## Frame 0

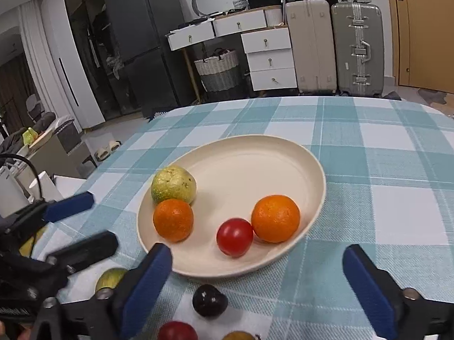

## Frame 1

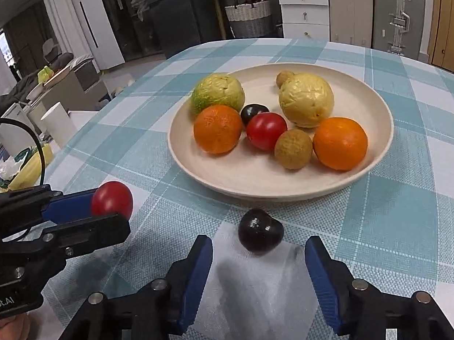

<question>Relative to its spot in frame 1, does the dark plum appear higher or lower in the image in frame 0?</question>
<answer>Lower</answer>
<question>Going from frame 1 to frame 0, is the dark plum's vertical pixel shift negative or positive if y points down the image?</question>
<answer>Positive</answer>
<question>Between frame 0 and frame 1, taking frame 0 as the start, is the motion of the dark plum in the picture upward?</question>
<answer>Yes</answer>
